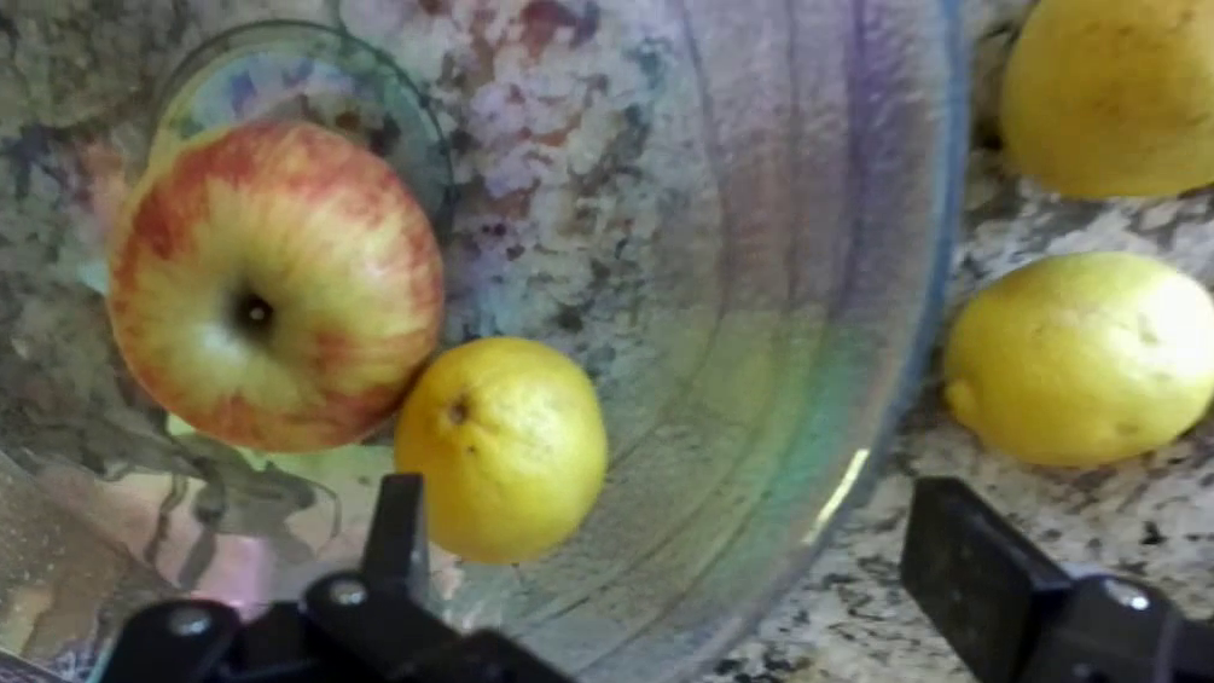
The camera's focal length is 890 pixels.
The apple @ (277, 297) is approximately 3.0 inches in width.
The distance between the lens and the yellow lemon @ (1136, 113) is 7.7 inches.
